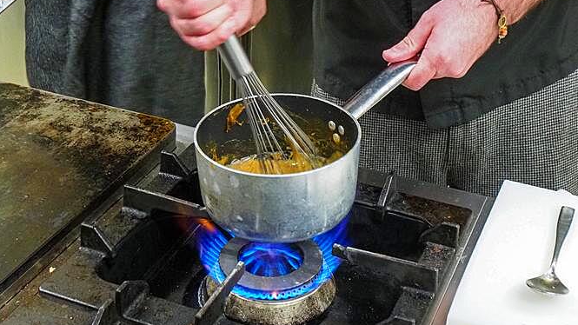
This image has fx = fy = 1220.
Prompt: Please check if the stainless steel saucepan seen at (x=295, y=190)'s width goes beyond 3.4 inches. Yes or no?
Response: Yes

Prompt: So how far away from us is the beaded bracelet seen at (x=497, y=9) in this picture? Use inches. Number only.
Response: 53.5

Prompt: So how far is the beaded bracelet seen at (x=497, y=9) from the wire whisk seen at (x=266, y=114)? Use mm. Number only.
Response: 299

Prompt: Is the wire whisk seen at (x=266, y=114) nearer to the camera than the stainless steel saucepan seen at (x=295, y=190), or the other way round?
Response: stainless steel saucepan

